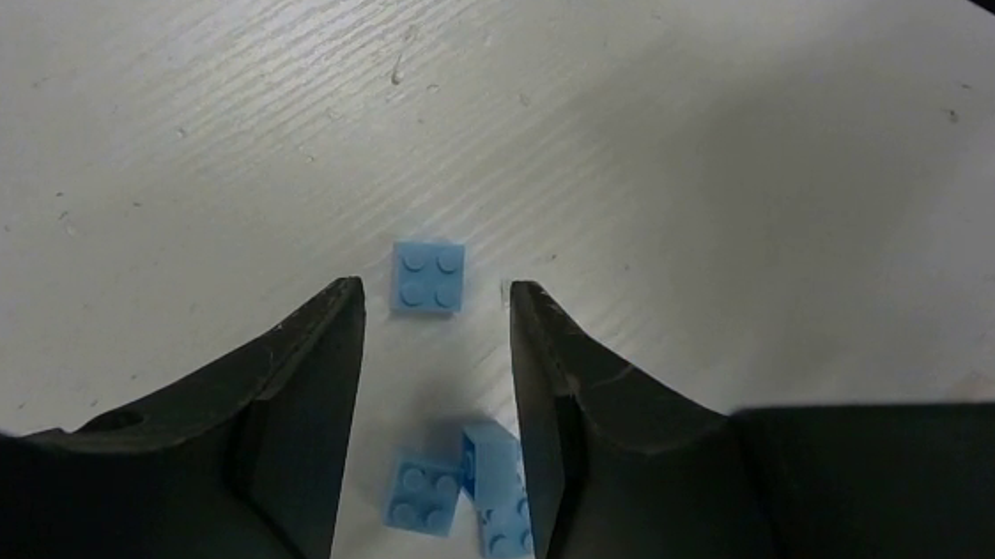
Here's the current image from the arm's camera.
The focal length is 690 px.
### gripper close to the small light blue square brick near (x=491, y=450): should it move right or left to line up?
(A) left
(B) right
B

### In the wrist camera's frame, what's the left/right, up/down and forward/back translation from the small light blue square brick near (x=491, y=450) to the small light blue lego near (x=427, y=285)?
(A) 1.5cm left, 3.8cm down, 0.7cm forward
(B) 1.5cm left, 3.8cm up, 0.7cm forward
B

